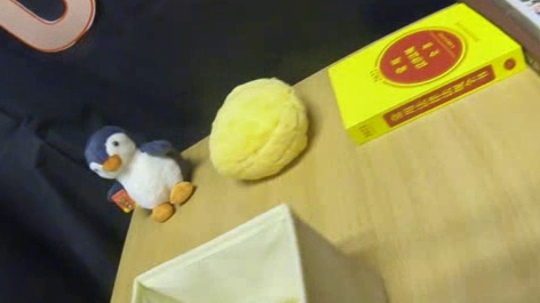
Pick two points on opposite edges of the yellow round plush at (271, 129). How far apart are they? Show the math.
Physical span ~ 13.2 cm
Edges: (212, 129), (307, 129)
Apparent span = 307 - 212 = 95 px
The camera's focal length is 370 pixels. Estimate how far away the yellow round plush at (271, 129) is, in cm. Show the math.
Distance from the camera = focal length * physical span / apparent span = 370 * 13.2 / 95 = 51.4 cm
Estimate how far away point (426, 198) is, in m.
0.37
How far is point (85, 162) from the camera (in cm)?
101.8
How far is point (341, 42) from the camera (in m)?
0.66
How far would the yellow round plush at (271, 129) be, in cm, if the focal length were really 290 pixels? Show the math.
Distance from the camera = focal length * physical span / apparent span = 290 * 13.2 / 95 = 40.3 cm
